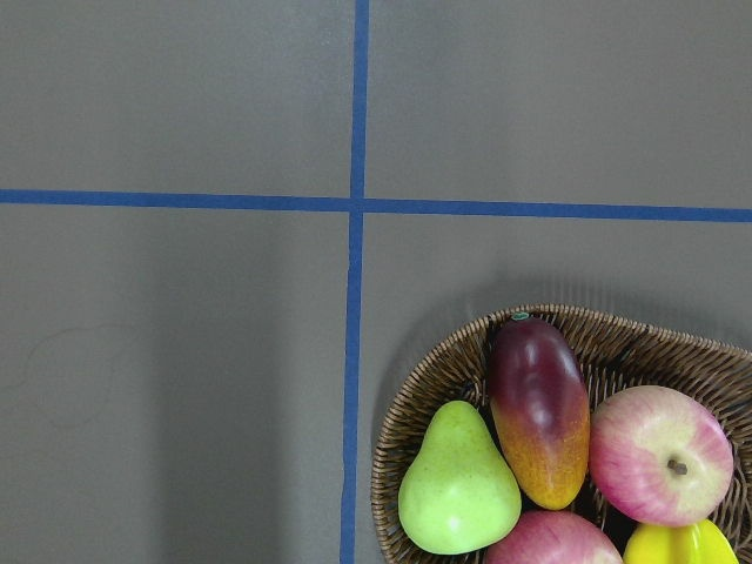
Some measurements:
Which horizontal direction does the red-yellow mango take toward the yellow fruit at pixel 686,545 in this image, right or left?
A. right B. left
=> A.
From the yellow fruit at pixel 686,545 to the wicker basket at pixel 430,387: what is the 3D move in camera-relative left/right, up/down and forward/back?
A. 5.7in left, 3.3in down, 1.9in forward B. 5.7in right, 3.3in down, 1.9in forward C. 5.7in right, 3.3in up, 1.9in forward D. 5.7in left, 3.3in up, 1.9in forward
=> D.
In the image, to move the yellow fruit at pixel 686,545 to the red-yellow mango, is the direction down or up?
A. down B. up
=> B.
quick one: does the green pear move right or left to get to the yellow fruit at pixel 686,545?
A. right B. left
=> A.
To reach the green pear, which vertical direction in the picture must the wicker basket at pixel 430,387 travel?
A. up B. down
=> B.
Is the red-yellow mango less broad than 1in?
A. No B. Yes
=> A.
